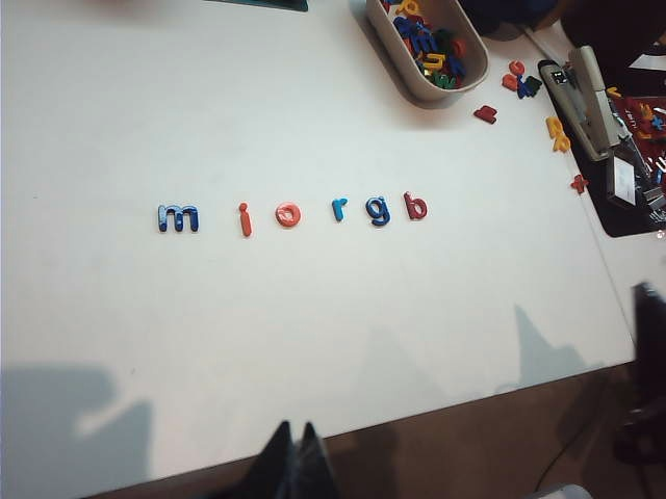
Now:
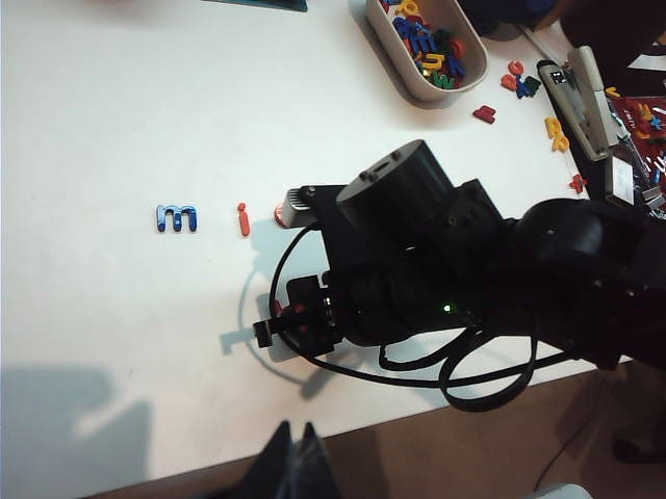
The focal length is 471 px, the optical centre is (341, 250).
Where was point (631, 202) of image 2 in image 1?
[632, 202]
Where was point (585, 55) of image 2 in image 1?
[586, 55]
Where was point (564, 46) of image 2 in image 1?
[565, 46]
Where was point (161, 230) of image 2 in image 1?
[163, 230]
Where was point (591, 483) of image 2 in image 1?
[592, 484]
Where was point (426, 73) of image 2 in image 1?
[427, 73]
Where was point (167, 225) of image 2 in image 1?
[168, 225]
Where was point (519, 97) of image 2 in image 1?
[520, 97]
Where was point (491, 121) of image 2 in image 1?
[492, 121]
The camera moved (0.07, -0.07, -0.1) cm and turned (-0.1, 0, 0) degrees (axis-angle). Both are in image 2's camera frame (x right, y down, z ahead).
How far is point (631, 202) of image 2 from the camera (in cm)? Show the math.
Same point in image 1: (632, 202)
Lens distortion: small
With the camera's turn undone = (632, 202) rotated by (0.1, 0, 0) degrees = (632, 201)
Disparity in x = 632 − 631 = 1 px, too small to triangulate
Depth ≈ 66.5 cm
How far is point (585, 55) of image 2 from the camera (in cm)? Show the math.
Same point in image 1: (586, 55)
Lens distortion: small
With the camera's turn undone = (586, 55) rotated by (0.1, 0, 0) degrees = (586, 54)
Disparity in x = 586 − 585 = 1 px, too small to triangulate
Depth ≈ 65.7 cm
